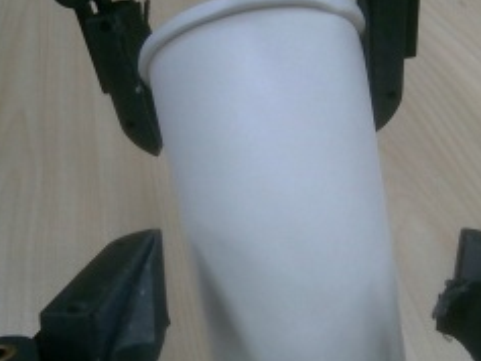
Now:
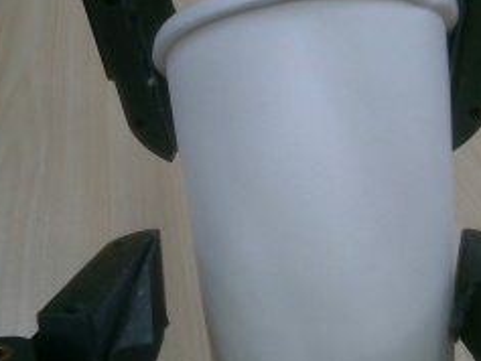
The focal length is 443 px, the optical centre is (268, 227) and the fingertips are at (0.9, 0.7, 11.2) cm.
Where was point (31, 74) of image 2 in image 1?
[26, 109]
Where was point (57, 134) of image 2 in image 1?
[52, 160]
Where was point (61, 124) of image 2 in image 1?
[55, 151]
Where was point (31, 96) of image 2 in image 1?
[26, 128]
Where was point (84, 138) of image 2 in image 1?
[76, 162]
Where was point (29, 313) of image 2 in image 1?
[32, 316]
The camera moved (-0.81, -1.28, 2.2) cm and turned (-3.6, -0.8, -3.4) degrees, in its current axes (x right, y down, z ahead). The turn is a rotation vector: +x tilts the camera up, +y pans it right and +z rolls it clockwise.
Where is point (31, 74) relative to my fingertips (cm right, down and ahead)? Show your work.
In image 1: (26, 109)
Lens distortion: small, but there's too little parallax to triangulate reliably
Depth ≈ 23.8 cm
Right of the camera ≈ -12.9 cm
Down from the camera ≈ -8.3 cm
From the fingertips = (right, down, depth) − fingertips = (-12.9, -8.3, 23.8) − (0.9, 0.7, 11.2) = (-13.8, -9.0, 12.6) cm
Between the fingers? no
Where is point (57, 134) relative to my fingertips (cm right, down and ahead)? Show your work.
In image 1: (52, 160)
Lens distortion: small
With the camera's turn undone = (52, 160) rotated by (3.6, 0.8, 3.4) degrees = (62, 119)
Shift in y = 119 − 134 = -15 px
Pixels from centre = 119 − 227 = -108 px
Depth = (focal length × move down − pixels from centre × move ahead) / shift = (443 × (-1.28) − (-108) × 2.2) / (-15) = (-567.04 − (-237.6)) / (-15) = -329.44 / (-15) = 22.0 cm
Right of the camera = (x − centre x) × depth / focal length = (57 − 268) × 22.0 / 443 = -10.5 cm
Down from the camera = (y − centre y) × depth / focal length = (134 − 227) × 22.0 / 443 = -4.6 cm
From the fingertips = (right, down, depth) − fingertips = (-10.5, -4.6, 22.0) − (0.9, 0.7, 11.2) = (-11.4, -5.3, 10.8) cm
Between the fingers? no
